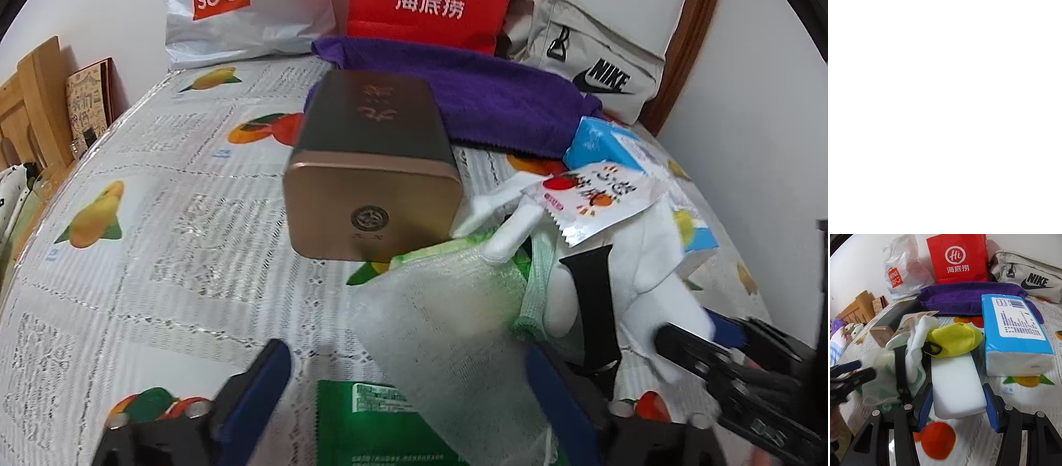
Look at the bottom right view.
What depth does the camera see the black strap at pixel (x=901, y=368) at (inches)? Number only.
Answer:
5.5
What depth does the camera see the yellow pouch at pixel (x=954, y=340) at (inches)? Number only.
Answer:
4.8
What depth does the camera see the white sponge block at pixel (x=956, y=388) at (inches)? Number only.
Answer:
4.2
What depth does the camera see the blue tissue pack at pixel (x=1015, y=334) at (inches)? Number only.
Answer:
4.4
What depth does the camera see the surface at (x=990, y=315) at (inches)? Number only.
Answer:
5.8
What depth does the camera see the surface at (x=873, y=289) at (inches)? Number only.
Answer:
28.3
